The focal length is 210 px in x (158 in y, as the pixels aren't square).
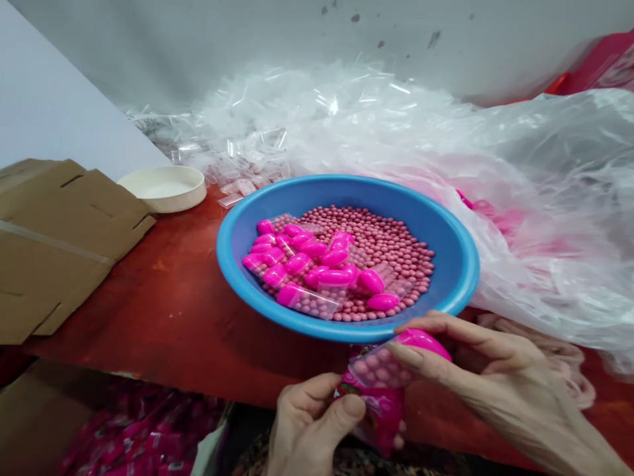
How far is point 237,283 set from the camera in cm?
22.0

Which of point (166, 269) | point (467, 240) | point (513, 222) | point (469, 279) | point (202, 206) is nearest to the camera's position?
point (469, 279)

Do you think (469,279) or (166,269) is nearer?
(469,279)

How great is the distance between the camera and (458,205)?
310mm

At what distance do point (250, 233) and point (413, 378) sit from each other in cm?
28.9

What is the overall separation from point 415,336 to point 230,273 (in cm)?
18.7

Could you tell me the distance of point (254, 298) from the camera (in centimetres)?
21.1

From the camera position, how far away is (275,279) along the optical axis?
10.24 inches

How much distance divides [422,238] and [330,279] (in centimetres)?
19.3

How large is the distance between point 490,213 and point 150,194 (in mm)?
702

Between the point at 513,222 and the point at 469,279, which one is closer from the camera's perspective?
the point at 469,279

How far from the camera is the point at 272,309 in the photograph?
0.207m

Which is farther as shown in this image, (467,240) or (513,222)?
(513,222)

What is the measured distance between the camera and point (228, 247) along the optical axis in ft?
0.836

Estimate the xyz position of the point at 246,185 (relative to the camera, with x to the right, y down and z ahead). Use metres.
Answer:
(-0.174, -0.169, 0.491)

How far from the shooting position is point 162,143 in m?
0.543

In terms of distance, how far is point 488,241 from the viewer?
0.287 metres

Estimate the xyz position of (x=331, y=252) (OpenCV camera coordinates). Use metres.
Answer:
(0.019, 0.026, 0.294)

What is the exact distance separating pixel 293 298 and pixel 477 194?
42.0cm

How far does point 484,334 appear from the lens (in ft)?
0.487

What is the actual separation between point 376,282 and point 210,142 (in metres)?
0.616

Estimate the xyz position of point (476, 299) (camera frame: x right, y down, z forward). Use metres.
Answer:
(0.209, 0.108, 0.298)

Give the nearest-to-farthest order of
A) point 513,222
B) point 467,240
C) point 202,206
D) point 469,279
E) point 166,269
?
point 469,279 < point 467,240 < point 166,269 < point 513,222 < point 202,206
